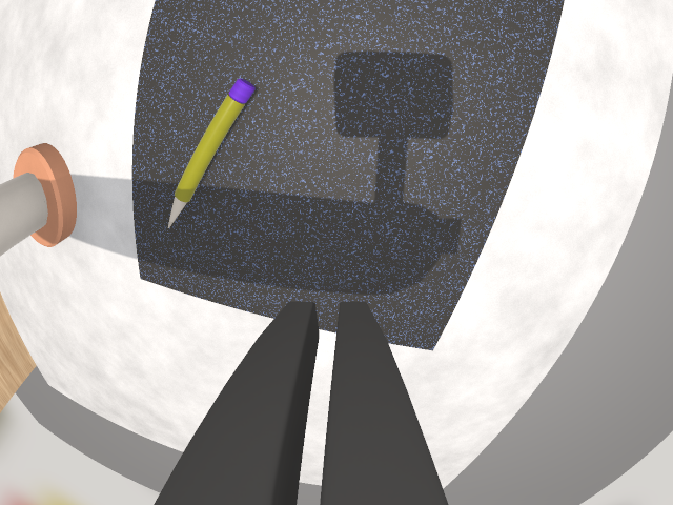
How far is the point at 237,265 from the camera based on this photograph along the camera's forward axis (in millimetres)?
203

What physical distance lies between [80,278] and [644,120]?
1.597ft

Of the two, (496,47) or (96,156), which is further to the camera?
(96,156)

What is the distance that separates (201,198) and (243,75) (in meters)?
0.080

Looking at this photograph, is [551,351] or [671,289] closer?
[551,351]

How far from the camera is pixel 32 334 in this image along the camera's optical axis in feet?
1.002

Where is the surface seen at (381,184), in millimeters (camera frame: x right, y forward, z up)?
(25, 170, 38)

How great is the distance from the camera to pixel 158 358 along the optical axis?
0.866 ft

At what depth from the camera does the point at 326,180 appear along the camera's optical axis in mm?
172

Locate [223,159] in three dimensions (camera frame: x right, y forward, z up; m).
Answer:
(-0.068, 0.171, 0.055)

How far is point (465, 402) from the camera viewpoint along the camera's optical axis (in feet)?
0.826

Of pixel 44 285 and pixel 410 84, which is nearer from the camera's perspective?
pixel 410 84

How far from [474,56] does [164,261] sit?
243 millimetres

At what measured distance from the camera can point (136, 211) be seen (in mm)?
193

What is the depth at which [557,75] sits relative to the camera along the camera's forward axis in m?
0.126

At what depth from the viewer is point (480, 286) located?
19.3cm

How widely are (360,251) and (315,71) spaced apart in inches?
4.28
